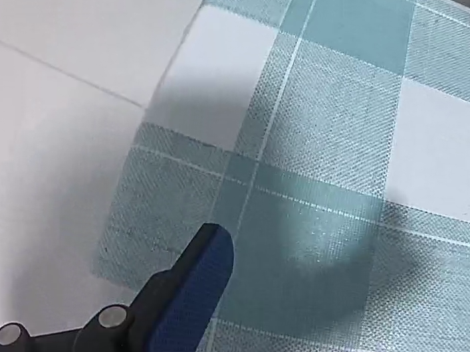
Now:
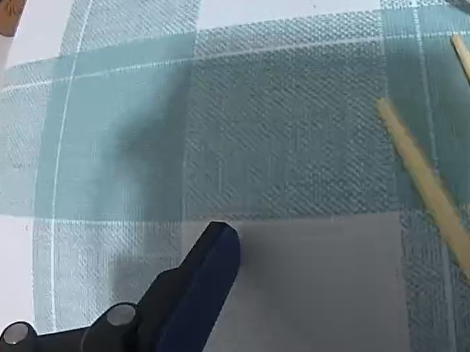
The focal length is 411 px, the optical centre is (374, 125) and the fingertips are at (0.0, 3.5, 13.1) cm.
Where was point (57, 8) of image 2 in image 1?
[230, 93]
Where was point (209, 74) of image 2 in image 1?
[392, 243]
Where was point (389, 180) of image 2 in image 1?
out of view
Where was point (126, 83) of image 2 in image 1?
[316, 221]
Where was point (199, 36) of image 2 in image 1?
[385, 205]
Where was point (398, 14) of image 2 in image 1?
out of view
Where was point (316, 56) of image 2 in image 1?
[463, 253]
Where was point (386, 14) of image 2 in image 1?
out of view
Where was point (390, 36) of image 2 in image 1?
out of view
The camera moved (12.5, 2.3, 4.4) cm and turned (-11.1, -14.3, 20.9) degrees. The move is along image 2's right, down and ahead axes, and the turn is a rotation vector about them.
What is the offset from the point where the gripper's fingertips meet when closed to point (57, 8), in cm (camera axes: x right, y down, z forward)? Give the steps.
Match in image 1: (230, 93)
Lens distortion: too large to triangulate
Depth by eye ≈ 15.1 cm
Right of the camera ≈ -15.6 cm
Down from the camera ≈ -5.8 cm
Offset = (right, down, depth) - fingertips = (-15.6, -5.8, 15.1) - (0.0, 3.5, 13.1) = (-15.6, -9.3, 2.0) cm
If I closed now, would that point be between the fingertips? no
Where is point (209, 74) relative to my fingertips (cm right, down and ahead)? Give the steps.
Match in image 1: (392, 243)
Lens distortion: large, but it mostly cancels out here
With the camera's turn undone = (392, 243) rotated by (11.1, 14.3, -20.9) degrees = (522, 132)
Shift in x = 522 - 209 = 313 px
Pixels from centre = 522 - 374 = 148 px
Depth = (focal length × move right - pixels from centre × move ahead) / shift = (411 × 12.5 - 148 × 4.4) / 313 = (5137.5 - 651.2) / 313 = 4486.3 / 313 = 14.3 cm
Right of the camera ≈ -6.1 cm
Down from the camera ≈ -1.9 cm
Offset = (right, down, depth) - fingertips = (-6.1, -1.9, 14.3) - (0.0, 3.5, 13.1) = (-6.1, -5.4, 1.2) cm
If I closed now, would that point be between the fingertips? no
